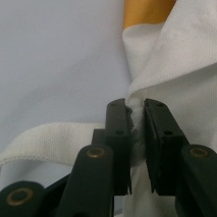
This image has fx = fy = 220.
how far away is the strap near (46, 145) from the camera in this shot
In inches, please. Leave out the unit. 3.8
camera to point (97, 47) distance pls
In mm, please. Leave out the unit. 149
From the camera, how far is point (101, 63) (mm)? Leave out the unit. 148
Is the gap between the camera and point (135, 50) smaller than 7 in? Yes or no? Yes.
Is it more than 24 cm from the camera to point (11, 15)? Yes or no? No.
